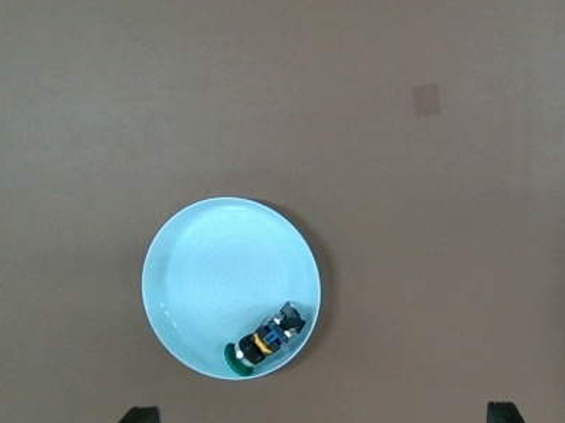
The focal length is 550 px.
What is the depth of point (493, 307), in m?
0.534
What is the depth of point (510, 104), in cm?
51.8
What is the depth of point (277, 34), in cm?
54.1
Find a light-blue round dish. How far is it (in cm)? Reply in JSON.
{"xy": [223, 264], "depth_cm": 56.3}
